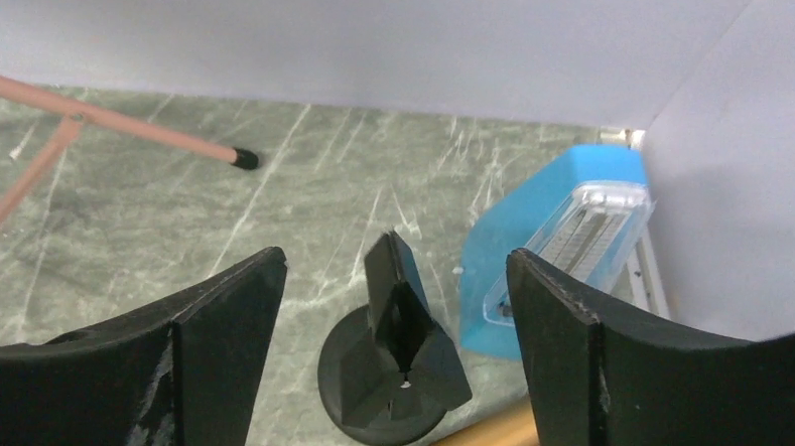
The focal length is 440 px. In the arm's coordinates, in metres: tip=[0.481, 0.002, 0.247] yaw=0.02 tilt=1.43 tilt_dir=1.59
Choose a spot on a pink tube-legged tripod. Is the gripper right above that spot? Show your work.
Pink tube-legged tripod: at (17, 93)
Where the gripper would land: (390, 380)
Offset right in the picture ≈ -0.241 m
Offset up in the picture ≈ 0.137 m
Picture right, in the arm's axes = (cos(yaw), sin(yaw)) = (cos(0.02), sin(0.02)) = (1.000, 0.020)
Picture up, in the arm's axes = (-sin(yaw), cos(yaw)) = (-0.020, 1.000)
Move = offset right * picture right + offset up * picture up = -0.241 * (1.000, 0.020) + 0.137 * (-0.020, 1.000) = (-0.244, 0.132) m
New position = tip + move = (0.481, 0.002) + (-0.244, 0.132) = (0.237, 0.134) m
Length of the move = sqrt((-0.244)^2 + 0.132^2) = 0.277 m
Lined up (within 0.02 m)? 0.277 >= 0.02, so no
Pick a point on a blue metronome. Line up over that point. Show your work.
Blue metronome: at (572, 216)
Where the gripper would land: (390, 380)
Offset right in the picture ≈ 0.091 m
Offset up in the picture ≈ 0.051 m
Picture right, in the arm's axes = (cos(yaw), sin(yaw)) = (cos(0.02), sin(0.02)) = (1.000, 0.020)
Picture up, in the arm's axes = (-sin(yaw), cos(yaw)) = (-0.020, 1.000)
Move = offset right * picture right + offset up * picture up = 0.091 * (1.000, 0.020) + 0.051 * (-0.020, 1.000) = (0.090, 0.053) m
New position = tip + move = (0.481, 0.002) + (0.090, 0.053) = (0.571, 0.055) m
Length of the move = sqrt(0.090^2 + 0.053^2) = 0.104 m
Lined up before moving (within 0.02 m)? 0.104 >= 0.02, so no
